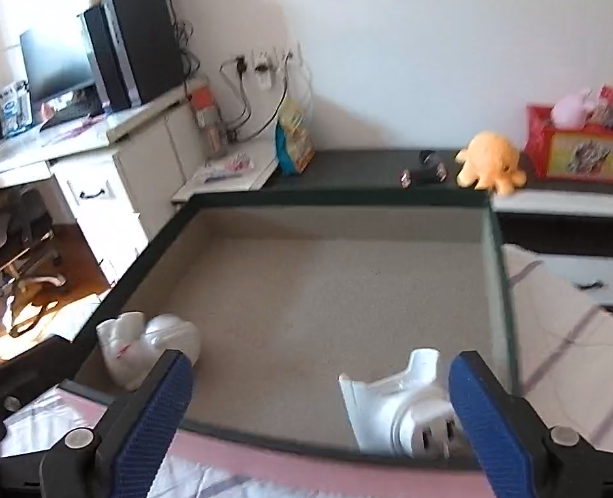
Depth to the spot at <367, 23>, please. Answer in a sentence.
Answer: The depth of the spot at <367, 23> is 1115 millimetres.
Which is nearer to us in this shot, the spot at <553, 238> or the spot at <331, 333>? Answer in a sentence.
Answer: Of the two, the spot at <553, 238> and the spot at <331, 333>, the one nearest the camera is the spot at <331, 333>.
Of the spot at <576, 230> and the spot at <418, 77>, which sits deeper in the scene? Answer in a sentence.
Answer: Of the spot at <576, 230> and the spot at <418, 77>, the more distant from the viewpoint is the spot at <418, 77>.
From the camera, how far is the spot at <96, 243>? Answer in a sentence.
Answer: Looking through the camera, the spot at <96, 243> is about 1239 millimetres away.
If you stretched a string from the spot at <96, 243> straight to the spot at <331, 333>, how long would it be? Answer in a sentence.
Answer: The actual distance between the spot at <96, 243> and the spot at <331, 333> is close to 1204 millimetres.
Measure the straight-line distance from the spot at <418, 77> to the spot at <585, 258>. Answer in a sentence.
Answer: A straight line from the spot at <418, 77> to the spot at <585, 258> would be 752 millimetres long.
